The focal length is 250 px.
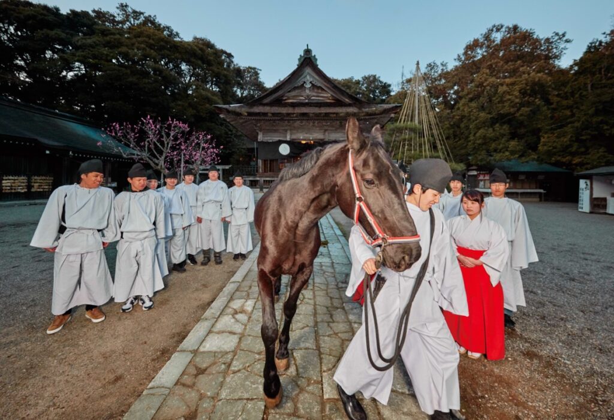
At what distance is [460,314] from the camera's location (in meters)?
2.13

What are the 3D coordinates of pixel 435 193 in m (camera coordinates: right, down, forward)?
(1.03, -0.13, 2.02)

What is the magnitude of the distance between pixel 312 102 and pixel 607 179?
798 inches

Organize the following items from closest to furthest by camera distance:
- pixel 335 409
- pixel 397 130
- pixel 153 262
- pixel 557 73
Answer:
1. pixel 335 409
2. pixel 153 262
3. pixel 397 130
4. pixel 557 73

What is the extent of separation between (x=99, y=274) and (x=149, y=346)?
1290 mm

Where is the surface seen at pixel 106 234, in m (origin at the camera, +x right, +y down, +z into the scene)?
(-2.94, 0.36, 3.66)

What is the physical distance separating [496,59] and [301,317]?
39.2 metres

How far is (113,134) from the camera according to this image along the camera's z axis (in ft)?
74.1

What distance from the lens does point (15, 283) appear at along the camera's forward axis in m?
4.75

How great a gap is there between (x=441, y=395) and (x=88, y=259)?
4298 millimetres

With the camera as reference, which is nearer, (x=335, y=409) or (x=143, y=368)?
(x=335, y=409)

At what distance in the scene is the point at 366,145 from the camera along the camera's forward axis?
1.69m

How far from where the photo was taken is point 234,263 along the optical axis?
6.22 m

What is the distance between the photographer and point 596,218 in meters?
13.6

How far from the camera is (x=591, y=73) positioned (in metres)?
20.5

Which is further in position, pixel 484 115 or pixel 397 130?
pixel 484 115

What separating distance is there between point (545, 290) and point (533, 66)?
35.0m

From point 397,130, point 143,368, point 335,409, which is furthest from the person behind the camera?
point 397,130

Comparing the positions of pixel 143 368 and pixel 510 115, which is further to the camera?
pixel 510 115

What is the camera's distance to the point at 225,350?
2787 mm

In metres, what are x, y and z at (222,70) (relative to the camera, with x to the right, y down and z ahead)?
(-10.49, -17.33, 31.11)

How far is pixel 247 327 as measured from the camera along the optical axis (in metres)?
3.24

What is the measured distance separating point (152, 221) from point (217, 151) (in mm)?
24629
